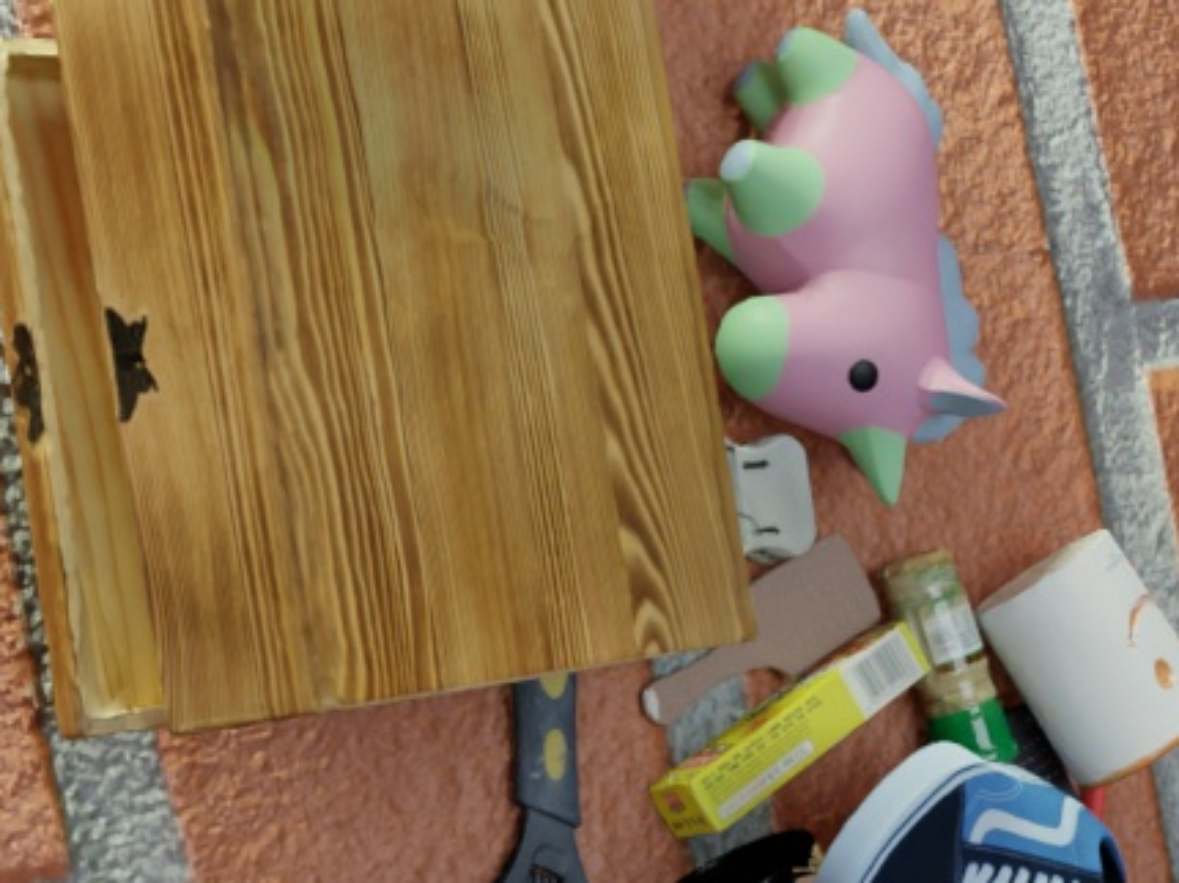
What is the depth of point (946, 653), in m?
1.218
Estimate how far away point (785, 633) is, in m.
1.192
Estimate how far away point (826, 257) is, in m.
1.143
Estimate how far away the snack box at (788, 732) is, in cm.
118.9
